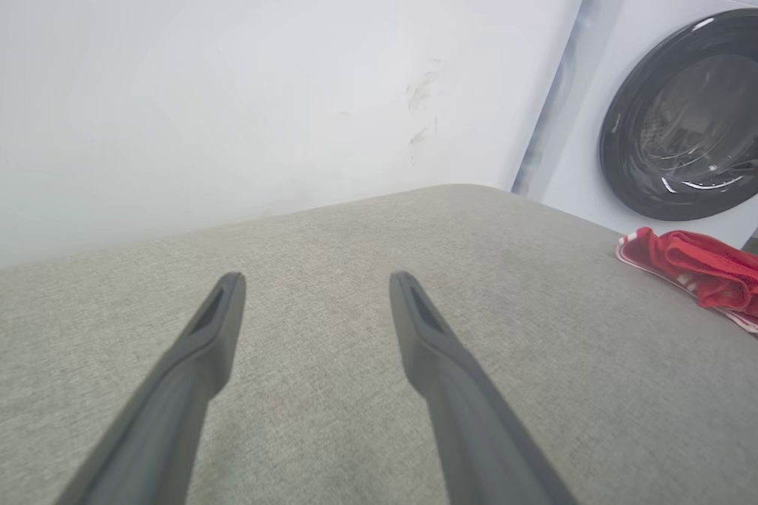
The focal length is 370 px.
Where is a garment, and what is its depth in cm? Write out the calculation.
Pixel: (720, 278)
Endpoints: (710, 308), (741, 251)
Size in the image = √((741 - 710)² + (308 - 251)²) = 65 px
True size ≈ 5.6 cm
Depth = focal length × true size / size in the image = 370 × 5.6 / 65 = 31.9 cm
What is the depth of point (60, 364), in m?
0.182
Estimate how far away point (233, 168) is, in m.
0.534
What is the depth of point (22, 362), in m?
0.181
